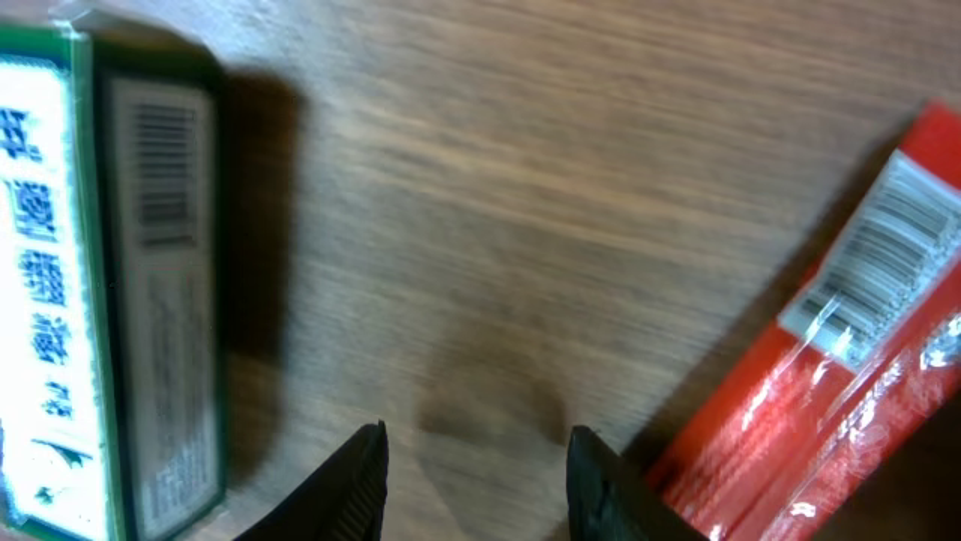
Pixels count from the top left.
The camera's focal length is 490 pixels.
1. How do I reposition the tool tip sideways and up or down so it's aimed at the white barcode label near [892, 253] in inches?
2.7 inches right, then 1.6 inches up
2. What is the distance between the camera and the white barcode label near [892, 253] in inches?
roughly 3.1 inches
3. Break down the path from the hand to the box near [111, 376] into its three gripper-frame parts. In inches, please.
2.3 inches left, then 0.9 inches up, then 0.3 inches back
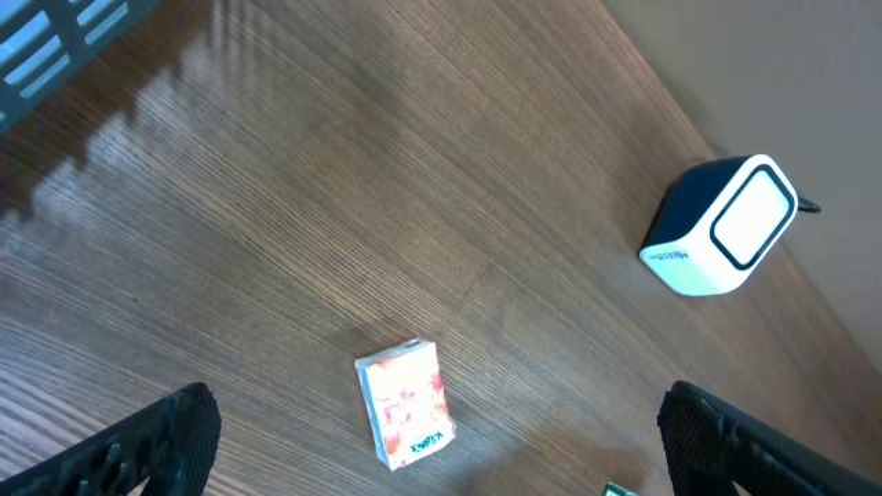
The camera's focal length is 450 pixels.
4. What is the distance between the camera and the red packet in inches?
roughly 11.5 inches
